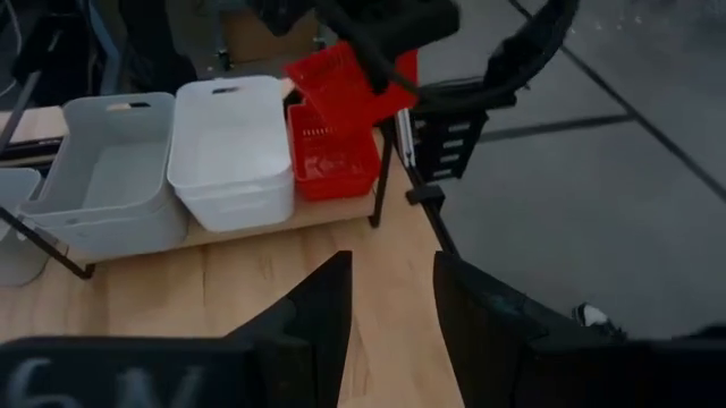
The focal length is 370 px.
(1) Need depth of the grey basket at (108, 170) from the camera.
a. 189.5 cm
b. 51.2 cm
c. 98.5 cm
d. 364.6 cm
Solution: b.
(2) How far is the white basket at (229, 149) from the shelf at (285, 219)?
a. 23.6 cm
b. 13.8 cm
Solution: b.
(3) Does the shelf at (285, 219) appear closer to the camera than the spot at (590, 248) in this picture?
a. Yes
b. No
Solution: a.
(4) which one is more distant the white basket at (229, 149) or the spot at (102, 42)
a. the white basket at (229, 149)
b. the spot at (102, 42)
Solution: b.
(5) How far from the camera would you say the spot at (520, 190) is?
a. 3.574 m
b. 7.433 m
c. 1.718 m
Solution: c.
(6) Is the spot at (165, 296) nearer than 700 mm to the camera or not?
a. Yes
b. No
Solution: a.
